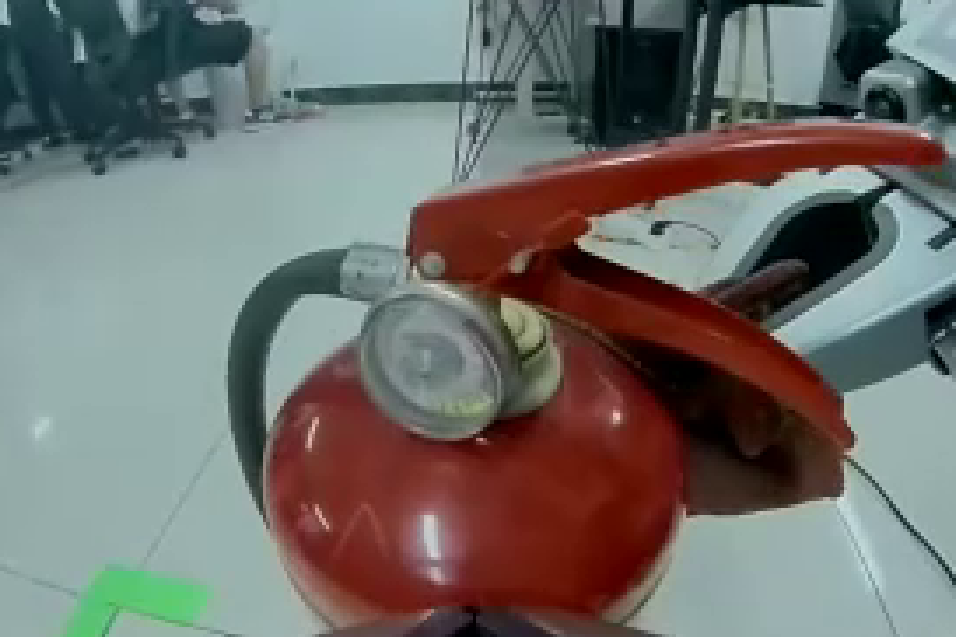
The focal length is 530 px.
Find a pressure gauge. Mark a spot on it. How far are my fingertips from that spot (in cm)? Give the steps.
Where the fingertips would meet: pixel (507, 569), depth ~ 11.0 cm
Pressure gauge: pixel (435, 344), depth ~ 10.9 cm
Ahead = object depth - fingertip depth = 10.9 - 11.0 = -0.1 cm
Right of the fingertips ~ -1.5 cm
Down from the fingertips ~ -5.0 cm
Straight-line distance = sqrt(ahead**2 + right**2 + down**2) = sqrt((-0.1)**2 + (-1.5)**2 + (-5.0)**2) = 5.2 cm
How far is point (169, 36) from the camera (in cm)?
209.0
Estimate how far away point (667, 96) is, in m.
2.21
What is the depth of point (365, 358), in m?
0.12
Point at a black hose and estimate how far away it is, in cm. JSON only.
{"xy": [313, 274], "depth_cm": 14.4}
